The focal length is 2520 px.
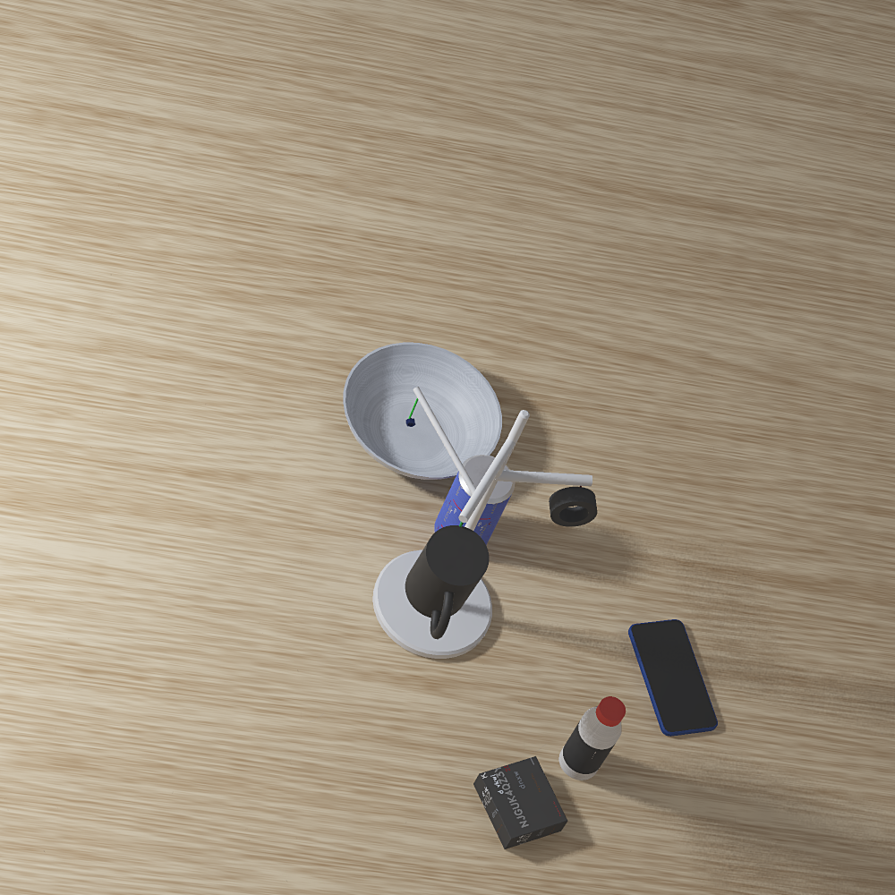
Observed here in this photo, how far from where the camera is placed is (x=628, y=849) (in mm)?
2777

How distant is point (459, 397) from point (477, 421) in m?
0.040

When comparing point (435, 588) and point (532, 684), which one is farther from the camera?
point (532, 684)

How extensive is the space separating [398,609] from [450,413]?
296 millimetres

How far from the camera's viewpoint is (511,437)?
260.6cm

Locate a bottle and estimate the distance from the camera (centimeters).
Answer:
(592,739), 274.0 centimeters

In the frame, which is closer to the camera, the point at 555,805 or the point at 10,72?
the point at 555,805

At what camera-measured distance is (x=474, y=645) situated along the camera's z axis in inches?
112.76

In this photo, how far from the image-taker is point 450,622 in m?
2.868

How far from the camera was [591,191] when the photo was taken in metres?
3.318

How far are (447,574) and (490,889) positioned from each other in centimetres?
38.8

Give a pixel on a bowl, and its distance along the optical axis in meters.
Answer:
(392, 401), 3.035 meters

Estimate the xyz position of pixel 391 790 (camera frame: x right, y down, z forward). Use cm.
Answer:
(-6.1, 37.3, 274.4)

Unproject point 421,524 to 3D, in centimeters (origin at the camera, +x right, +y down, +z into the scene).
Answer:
(-3.1, 9.1, 295.0)

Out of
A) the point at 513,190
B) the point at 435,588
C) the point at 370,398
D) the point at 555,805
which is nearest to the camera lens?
the point at 435,588

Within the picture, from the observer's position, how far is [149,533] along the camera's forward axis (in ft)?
9.348

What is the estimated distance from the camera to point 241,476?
2.924 m

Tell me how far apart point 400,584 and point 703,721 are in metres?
0.380

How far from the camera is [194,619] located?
2.801 m
